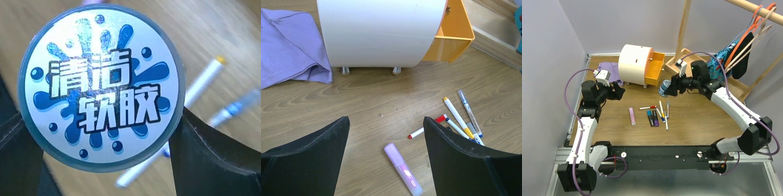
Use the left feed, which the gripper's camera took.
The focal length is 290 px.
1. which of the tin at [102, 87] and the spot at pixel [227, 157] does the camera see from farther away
tin at [102, 87]
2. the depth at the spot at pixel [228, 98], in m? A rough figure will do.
0.34
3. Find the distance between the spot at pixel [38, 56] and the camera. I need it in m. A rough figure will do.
0.10
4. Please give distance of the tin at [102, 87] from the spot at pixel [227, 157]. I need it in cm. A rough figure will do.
5
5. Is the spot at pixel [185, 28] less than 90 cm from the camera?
yes
